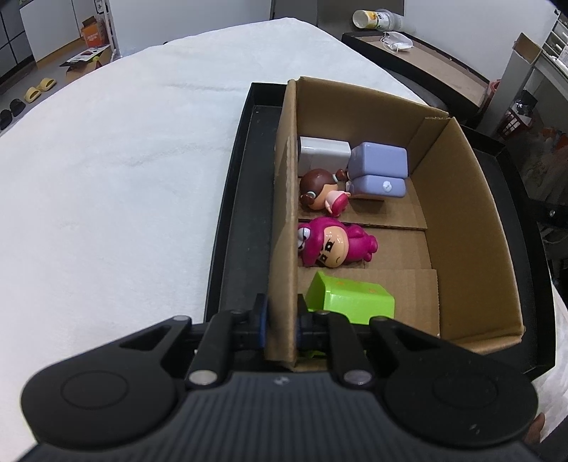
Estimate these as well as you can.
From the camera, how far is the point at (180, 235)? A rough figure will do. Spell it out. two hundred twenty millimetres
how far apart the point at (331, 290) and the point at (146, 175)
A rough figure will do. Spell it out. two hundred eighteen millimetres
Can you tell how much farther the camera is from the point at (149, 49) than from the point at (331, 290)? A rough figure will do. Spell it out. two hundred thirty-four millimetres
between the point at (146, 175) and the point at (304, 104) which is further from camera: the point at (146, 175)
